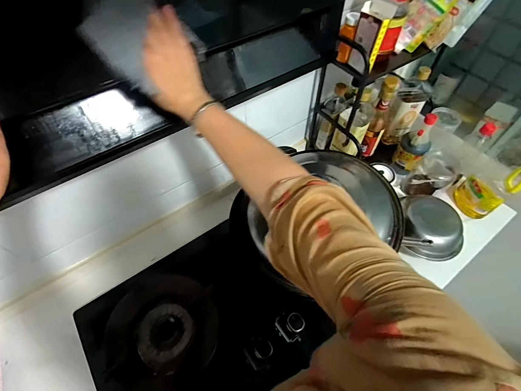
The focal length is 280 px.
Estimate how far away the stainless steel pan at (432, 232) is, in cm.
75.3
